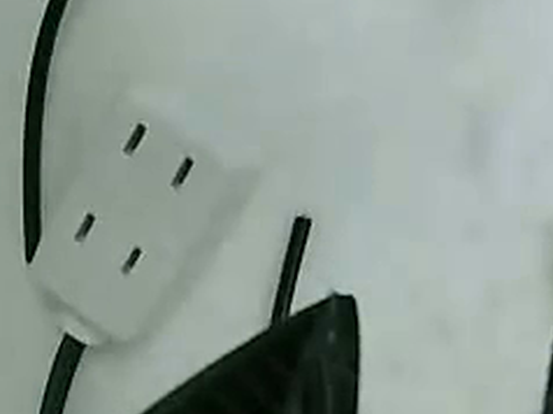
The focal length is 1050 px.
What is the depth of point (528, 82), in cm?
21.6
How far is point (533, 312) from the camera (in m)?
0.218
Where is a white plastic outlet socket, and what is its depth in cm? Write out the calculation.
Location: (154, 203)
Edge pixels: (65, 319), (193, 142)
Span in pixels = √((193 − 65)² + (319 − 142)²) = 218 px
True span ≈ 4.6 cm
Distance from the camera = focal length × true span / span in pixels = 1050 × 4.6 / 218 = 22.2 cm
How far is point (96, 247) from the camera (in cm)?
21.2
